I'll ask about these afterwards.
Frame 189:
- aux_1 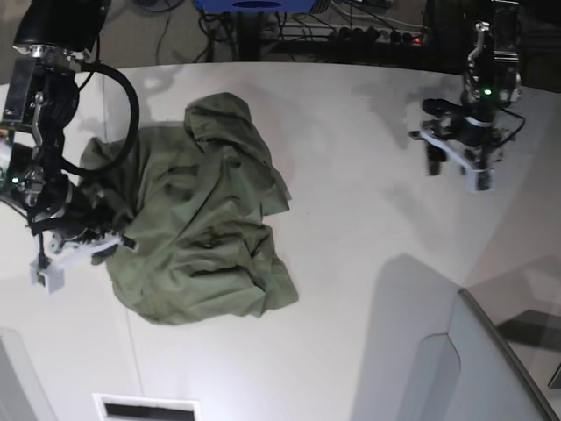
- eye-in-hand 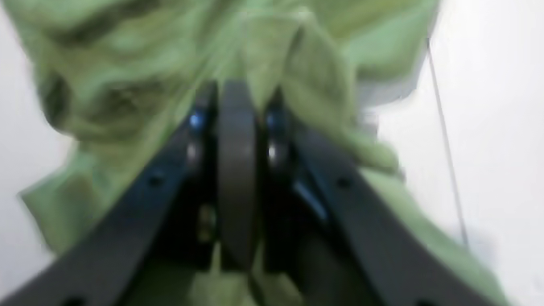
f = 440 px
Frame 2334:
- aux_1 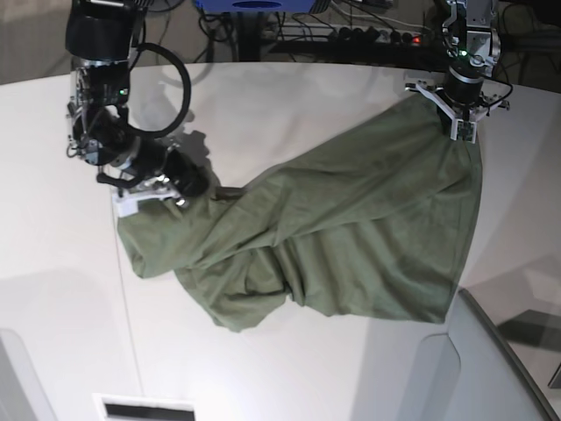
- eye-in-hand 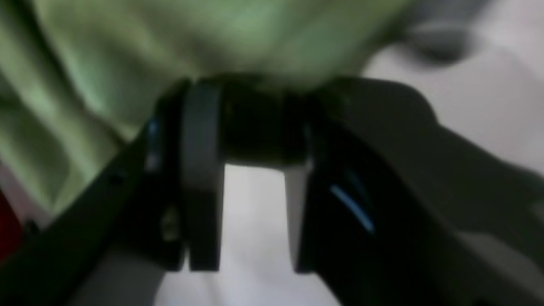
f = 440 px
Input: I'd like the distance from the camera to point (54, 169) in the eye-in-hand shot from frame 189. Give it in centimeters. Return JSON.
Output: {"result_cm": 33.3}
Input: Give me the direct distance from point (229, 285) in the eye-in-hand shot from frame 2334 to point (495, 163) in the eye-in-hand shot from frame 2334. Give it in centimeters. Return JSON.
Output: {"result_cm": 16.0}
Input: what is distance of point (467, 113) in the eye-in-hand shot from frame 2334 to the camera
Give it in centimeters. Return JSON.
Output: {"result_cm": 8.8}
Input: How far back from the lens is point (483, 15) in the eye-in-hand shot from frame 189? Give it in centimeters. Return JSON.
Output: {"result_cm": 24.7}
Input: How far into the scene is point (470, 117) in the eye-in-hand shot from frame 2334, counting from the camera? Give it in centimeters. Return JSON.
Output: {"result_cm": 8.7}
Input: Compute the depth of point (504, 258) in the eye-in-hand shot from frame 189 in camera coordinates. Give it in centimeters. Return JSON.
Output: {"result_cm": 24.8}
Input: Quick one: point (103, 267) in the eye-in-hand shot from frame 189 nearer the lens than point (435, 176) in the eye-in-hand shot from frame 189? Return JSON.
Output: {"result": true}
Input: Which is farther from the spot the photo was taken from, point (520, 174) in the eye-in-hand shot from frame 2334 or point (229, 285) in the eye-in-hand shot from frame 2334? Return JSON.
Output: {"result": "point (229, 285) in the eye-in-hand shot from frame 2334"}
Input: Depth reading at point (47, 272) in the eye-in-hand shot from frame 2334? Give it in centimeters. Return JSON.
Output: {"result_cm": 6.0}
